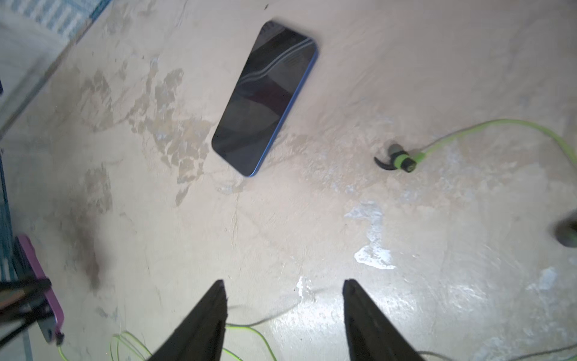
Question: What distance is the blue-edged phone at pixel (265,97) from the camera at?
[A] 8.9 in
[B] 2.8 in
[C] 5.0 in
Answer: A

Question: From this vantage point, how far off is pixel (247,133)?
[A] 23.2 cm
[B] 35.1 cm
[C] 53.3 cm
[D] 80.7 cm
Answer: A

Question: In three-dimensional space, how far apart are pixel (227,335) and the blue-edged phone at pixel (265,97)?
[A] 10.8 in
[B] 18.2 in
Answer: A

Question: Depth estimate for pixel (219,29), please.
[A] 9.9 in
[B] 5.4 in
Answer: A

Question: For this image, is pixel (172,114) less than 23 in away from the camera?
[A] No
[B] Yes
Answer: B

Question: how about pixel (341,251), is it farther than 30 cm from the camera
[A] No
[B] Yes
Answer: A

